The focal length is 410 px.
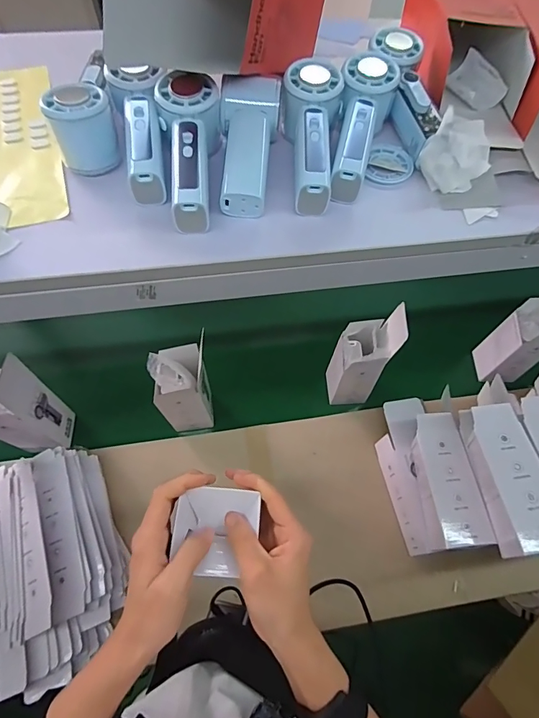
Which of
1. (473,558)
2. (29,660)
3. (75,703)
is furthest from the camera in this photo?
(473,558)

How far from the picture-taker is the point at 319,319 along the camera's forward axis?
1.031 meters

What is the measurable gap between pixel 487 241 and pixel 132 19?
1.197 feet

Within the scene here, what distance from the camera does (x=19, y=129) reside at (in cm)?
43.0

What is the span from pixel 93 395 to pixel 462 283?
36.73 inches

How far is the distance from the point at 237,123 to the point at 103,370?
2.393 ft

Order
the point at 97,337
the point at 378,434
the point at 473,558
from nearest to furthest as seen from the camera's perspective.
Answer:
1. the point at 473,558
2. the point at 378,434
3. the point at 97,337

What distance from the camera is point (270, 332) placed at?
102.8 centimetres

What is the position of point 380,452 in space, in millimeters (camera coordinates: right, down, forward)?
(199, 168, 728)

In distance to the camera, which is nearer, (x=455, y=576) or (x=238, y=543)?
(x=238, y=543)

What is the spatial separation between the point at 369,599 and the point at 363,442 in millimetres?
254

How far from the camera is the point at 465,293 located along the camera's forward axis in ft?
3.362

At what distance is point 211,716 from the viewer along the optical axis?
0.378 metres

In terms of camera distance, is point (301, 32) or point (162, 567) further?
point (301, 32)

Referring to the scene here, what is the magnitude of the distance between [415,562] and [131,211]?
0.661m

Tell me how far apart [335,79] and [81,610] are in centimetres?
71.9

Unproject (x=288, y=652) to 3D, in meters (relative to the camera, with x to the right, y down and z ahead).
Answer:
(0.015, 0.233, 0.320)

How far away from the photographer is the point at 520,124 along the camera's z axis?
424mm

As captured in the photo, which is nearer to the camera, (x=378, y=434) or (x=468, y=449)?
(x=468, y=449)

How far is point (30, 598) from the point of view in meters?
0.548

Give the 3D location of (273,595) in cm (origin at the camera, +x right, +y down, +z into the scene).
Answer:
(0.3, 18.7, 32.1)

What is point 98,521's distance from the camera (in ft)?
2.075

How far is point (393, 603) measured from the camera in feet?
2.104
